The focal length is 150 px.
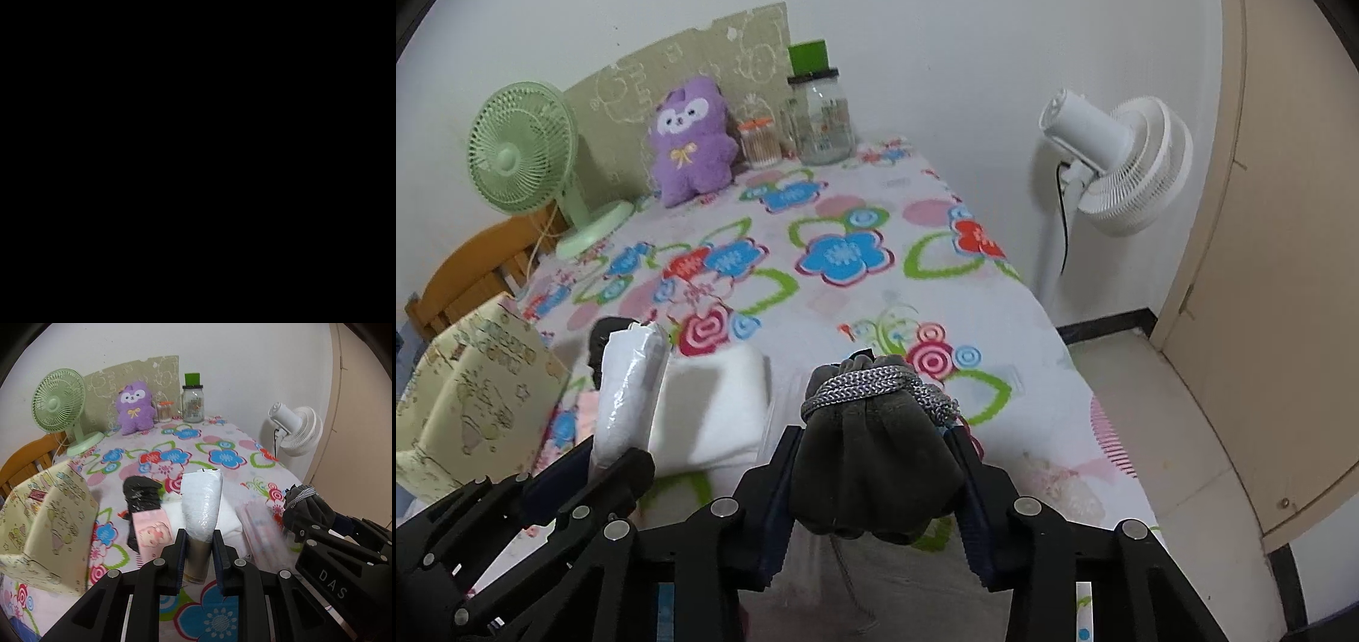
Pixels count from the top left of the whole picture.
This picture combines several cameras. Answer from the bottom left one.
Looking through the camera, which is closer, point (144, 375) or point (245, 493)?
point (245, 493)

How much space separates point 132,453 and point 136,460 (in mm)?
45

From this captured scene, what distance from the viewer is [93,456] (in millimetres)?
361

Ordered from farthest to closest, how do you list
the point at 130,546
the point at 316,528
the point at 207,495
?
the point at 130,546 > the point at 207,495 > the point at 316,528

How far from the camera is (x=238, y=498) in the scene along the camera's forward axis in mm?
226

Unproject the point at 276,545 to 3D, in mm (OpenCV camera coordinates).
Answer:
(100, 64, 165)

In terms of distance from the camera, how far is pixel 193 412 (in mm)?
469

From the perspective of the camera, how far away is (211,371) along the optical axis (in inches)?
18.97

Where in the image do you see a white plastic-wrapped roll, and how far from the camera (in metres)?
(202,502), 0.123 metres

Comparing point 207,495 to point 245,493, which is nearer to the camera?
point 207,495

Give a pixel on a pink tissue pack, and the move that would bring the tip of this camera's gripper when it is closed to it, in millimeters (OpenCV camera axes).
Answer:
[153, 531], offset (-47, 6, 24)

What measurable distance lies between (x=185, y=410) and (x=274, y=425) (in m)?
0.57

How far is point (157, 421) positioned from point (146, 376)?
212 mm

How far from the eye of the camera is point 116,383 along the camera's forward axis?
41.9 cm

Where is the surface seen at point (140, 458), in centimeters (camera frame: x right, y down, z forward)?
(-13.0, -8.2, 32.2)

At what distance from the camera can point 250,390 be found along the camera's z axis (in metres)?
0.57

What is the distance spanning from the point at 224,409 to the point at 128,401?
430 millimetres

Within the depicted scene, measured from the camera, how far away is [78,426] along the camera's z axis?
0.38 m

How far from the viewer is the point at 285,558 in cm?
15.0

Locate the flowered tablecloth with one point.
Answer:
[176, 457]
